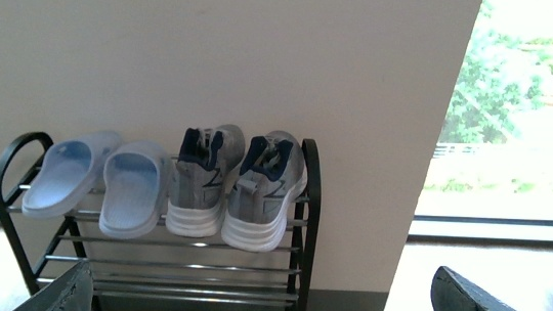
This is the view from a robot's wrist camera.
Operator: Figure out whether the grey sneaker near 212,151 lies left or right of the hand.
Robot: Left
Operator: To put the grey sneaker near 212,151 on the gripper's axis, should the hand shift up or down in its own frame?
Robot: Down
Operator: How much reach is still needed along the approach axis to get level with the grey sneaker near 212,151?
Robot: 15.3 inches
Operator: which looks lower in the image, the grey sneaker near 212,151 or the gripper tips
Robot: The gripper tips
